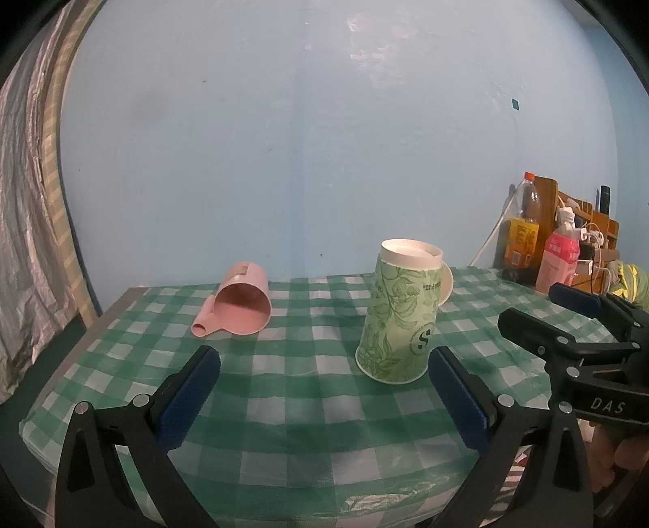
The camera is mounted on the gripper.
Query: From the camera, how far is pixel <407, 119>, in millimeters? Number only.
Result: 394
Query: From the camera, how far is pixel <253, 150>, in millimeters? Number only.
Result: 375
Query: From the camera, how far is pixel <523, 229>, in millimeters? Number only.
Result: 455
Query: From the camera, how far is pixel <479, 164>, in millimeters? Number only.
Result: 451
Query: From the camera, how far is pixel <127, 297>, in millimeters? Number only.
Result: 356
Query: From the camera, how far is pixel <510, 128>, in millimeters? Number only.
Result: 423
